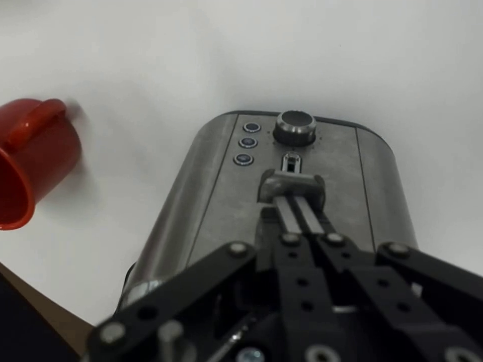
[request] Can you estimate how wide the dial actually is? Report lengths in centimetres.
[reply] Something like 2.6 cm.
[request] Range to the lever? Report lengths in centimetres.
[reply] Its depth is about 17.3 cm.
[request] How far away from the viewer does the dial sit? Report lengths in centimetres.
[reply] Looks like 23.0 cm.
[request] Depth estimate for the red mug, please. Report lengths in centimetres.
[reply] 29.8 cm from the camera.
